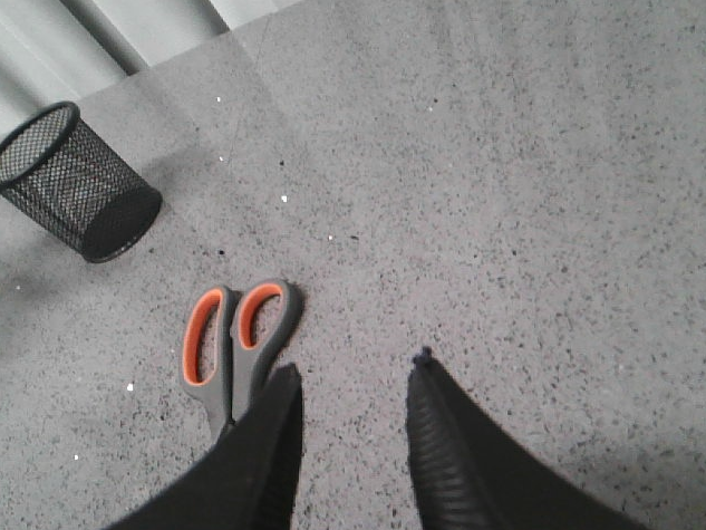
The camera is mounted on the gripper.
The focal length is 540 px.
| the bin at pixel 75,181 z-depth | 0.408 m |
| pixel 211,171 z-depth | 0.460 m |
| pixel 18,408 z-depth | 0.385 m |
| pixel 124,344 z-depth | 0.375 m |
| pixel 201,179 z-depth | 0.460 m |
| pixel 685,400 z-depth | 0.205 m |
